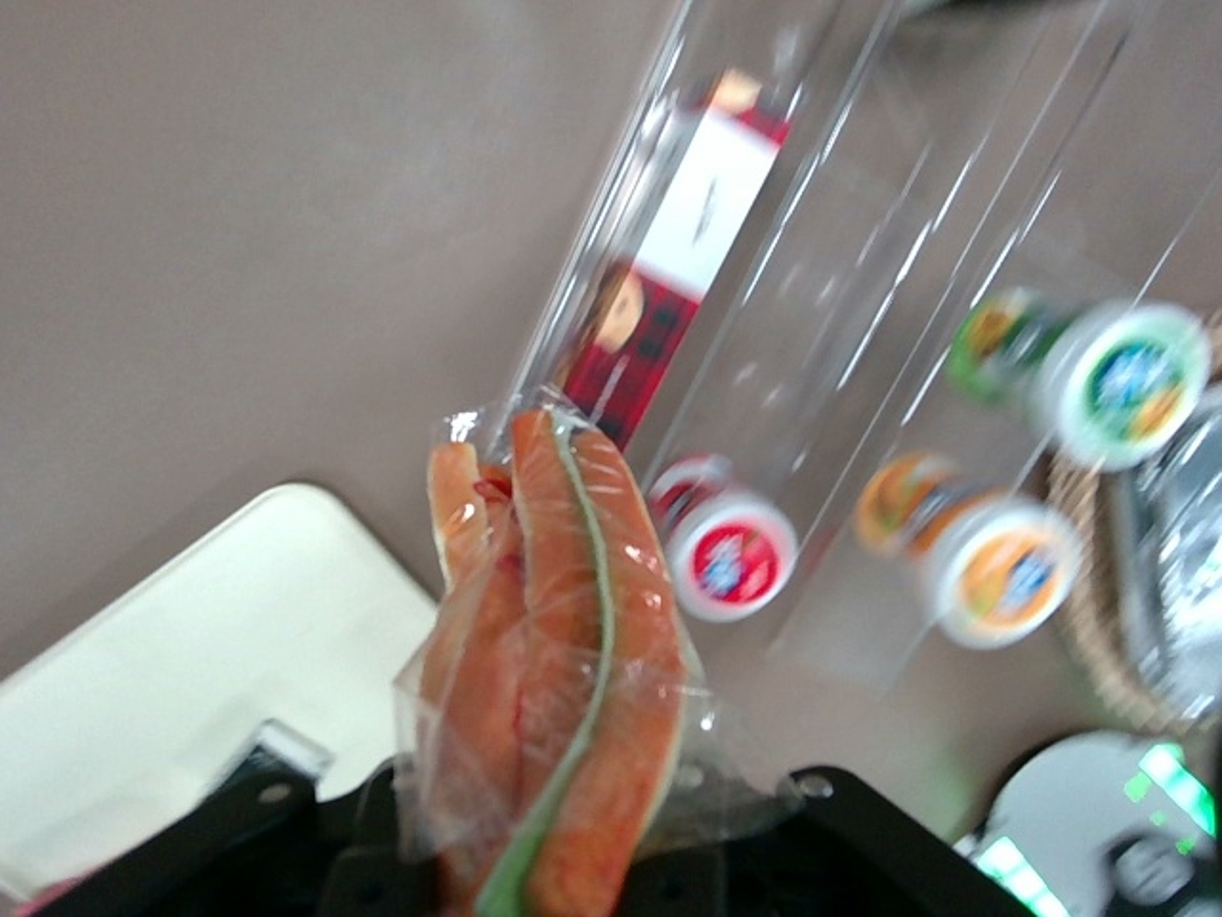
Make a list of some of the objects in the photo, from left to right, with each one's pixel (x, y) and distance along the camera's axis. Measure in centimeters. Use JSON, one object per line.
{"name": "white plastic tray", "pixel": [291, 612], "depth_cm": 49.4}
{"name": "red plaid snack package", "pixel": [648, 298], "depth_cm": 35.2}
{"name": "small bottle with white cap", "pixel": [728, 549], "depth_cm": 33.1}
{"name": "clear plastic organizer", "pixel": [932, 165], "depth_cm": 45.6}
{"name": "small bottle with white cap", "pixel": [990, 564], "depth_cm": 27.9}
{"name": "wicker basket", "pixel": [1091, 623], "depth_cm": 54.7}
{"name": "small bottle with white cap", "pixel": [1108, 383], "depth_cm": 26.2}
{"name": "silver foil package", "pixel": [1167, 511], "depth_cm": 50.6}

